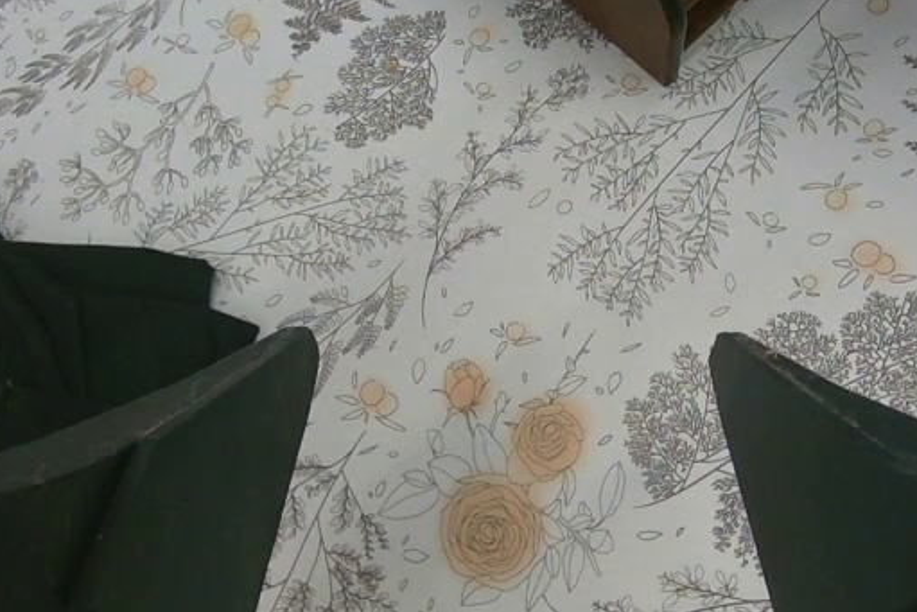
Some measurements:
[request] lateral delta fingertips to the black cloth seen at (72, 331)
[reply] The sideways correction needed to align the end effector with the black cloth seen at (72, 331) is 189mm to the left.
[request] Does the TCP fall short of the black cloth seen at (72, 331) after 200mm along its heading? Answer yes or no.
[reply] no
